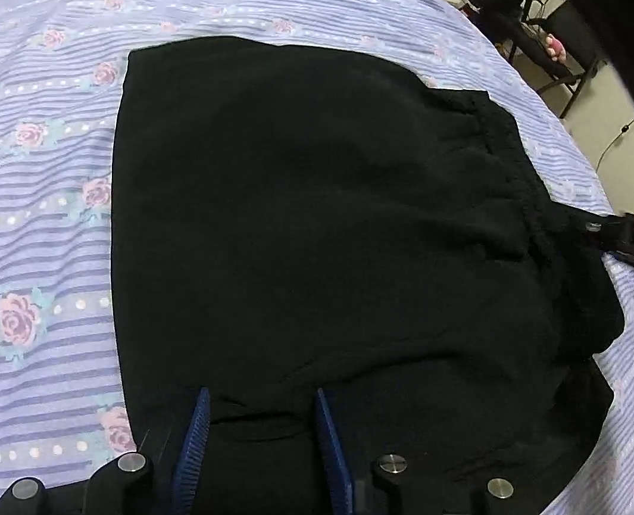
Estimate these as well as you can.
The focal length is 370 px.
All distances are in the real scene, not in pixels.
Give me the direct distance from point (371, 459) to point (22, 109). No need to be exact.
Answer:
230 millimetres.
How far from point (135, 458) is point (72, 315)? No need to be exact.
Answer:
75 millimetres.
How far into the scene is point (505, 244), counting from the camera? No need to be exact.
Answer:
182 millimetres.
Tell me how far it is between point (394, 5) and point (530, 56). No need to be exact.
Answer:
1520 millimetres.
Is it point (22, 109) or point (135, 458) that's farther from the camera?
Answer:
Point (22, 109).
what depth is point (371, 459) at
No need to be exact.
Answer:
75 millimetres.
Point (394, 5) — depth? No need to be exact.
Answer:
404 millimetres.
